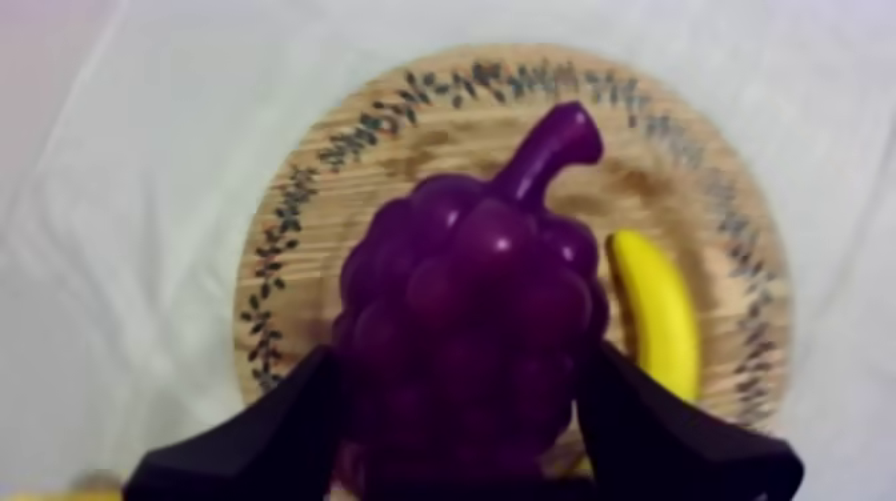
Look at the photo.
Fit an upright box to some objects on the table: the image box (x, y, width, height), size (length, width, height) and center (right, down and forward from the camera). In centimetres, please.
yellow object: [608, 231, 92, 171], [8.9, 3.2, 3.6], [10.7, 3.3, 25.0] cm

